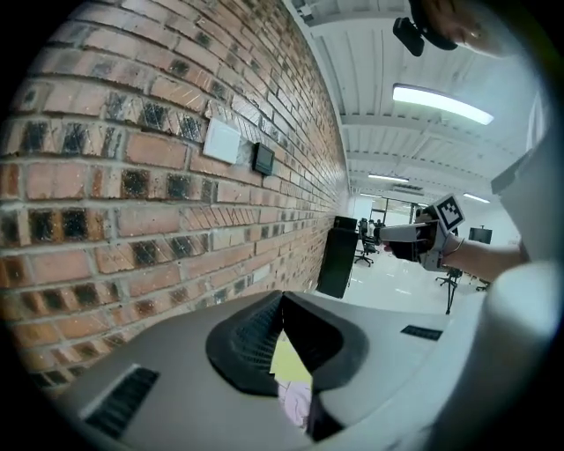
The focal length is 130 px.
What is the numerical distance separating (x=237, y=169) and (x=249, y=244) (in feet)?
0.80

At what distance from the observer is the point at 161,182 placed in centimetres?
19.0

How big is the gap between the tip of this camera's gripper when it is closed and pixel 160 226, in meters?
0.26

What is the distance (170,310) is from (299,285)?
1033mm

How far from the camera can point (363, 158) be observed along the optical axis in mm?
2887

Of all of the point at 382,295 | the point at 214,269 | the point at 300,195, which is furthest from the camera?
the point at 382,295

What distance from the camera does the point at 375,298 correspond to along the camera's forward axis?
191.6cm

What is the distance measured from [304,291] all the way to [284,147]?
1.34 metres

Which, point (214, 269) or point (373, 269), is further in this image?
point (373, 269)

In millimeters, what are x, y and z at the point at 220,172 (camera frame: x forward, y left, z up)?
(297, 149, 130)

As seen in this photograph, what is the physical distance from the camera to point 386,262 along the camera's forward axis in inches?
135.06

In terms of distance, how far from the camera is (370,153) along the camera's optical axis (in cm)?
277.9

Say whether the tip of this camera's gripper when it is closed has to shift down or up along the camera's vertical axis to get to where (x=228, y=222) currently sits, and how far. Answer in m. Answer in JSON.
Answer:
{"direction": "up", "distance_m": 0.061}

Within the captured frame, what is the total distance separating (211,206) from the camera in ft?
0.98

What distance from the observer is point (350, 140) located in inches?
97.46

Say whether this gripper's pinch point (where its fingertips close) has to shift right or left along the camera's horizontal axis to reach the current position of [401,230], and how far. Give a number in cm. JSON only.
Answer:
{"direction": "right", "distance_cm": 23.2}

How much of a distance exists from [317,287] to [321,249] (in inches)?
30.42

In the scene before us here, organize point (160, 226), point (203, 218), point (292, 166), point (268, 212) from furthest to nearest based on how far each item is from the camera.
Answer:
point (292, 166)
point (268, 212)
point (203, 218)
point (160, 226)

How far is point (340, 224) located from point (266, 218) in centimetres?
206.7

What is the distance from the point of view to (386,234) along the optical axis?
233 millimetres

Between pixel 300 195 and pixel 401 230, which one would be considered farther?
pixel 300 195

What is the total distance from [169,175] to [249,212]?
0.25 m

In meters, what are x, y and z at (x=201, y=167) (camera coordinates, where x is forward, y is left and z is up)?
(0.253, 0.175, 0.126)

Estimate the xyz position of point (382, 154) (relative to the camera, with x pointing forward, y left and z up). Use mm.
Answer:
(2640, -2526, 1773)

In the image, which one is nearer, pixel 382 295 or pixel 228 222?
pixel 228 222

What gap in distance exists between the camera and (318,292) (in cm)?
194.5

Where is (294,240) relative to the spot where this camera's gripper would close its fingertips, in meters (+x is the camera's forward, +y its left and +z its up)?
(0.686, -0.073, -0.038)
